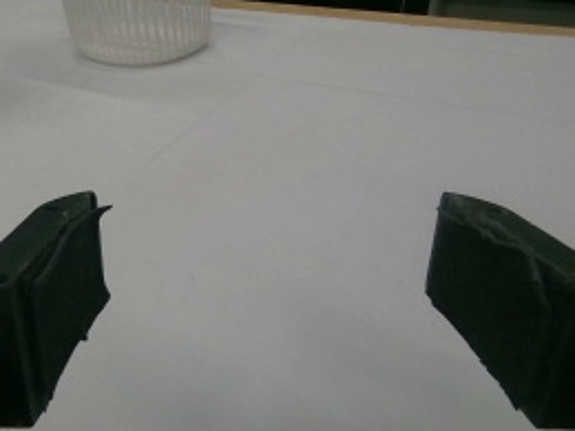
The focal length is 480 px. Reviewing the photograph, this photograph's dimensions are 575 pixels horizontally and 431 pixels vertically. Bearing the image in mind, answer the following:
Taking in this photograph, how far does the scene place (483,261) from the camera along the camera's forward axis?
0.290ft

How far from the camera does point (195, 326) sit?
177 millimetres

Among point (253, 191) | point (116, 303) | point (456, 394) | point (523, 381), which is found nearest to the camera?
point (523, 381)

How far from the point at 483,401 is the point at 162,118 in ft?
0.781

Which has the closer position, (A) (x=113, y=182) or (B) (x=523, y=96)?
(A) (x=113, y=182)

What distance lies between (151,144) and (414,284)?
169 mm

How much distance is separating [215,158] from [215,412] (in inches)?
5.95

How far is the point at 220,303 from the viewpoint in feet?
0.609

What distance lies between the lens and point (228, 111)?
31.3 cm

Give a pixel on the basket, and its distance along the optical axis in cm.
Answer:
(129, 1), 33.9 cm

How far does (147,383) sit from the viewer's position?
0.518 ft

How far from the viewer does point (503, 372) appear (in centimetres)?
8.6

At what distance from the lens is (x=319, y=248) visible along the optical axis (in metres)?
0.212

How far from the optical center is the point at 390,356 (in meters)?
0.171

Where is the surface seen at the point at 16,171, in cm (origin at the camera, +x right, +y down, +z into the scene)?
(-15.4, -2.5, 25.5)

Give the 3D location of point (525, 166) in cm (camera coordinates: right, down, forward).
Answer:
(12.2, -2.5, 26.5)

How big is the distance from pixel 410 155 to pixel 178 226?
133 mm

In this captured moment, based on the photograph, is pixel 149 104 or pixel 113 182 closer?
pixel 113 182
